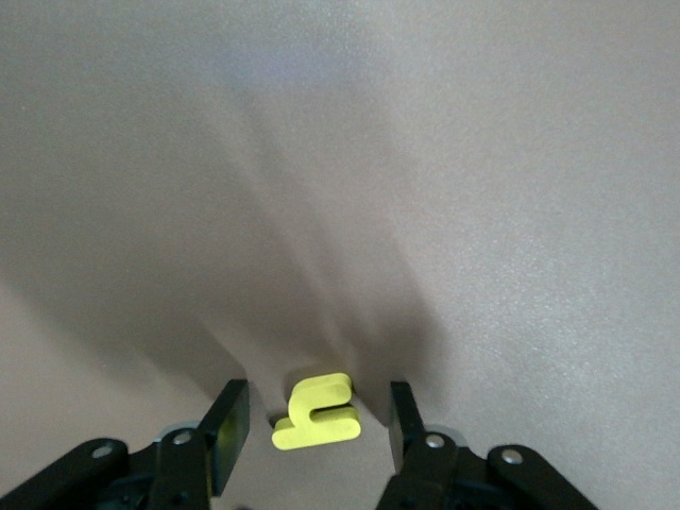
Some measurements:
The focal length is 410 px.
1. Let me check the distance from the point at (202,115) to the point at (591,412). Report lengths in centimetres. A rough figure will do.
17 cm
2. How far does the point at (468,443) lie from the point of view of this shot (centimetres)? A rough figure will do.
15 cm
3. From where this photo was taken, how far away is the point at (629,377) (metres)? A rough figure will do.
0.14 m
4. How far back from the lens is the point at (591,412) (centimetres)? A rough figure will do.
15 cm
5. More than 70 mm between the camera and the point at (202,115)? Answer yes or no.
Yes
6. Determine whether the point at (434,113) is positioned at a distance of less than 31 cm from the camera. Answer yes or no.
Yes
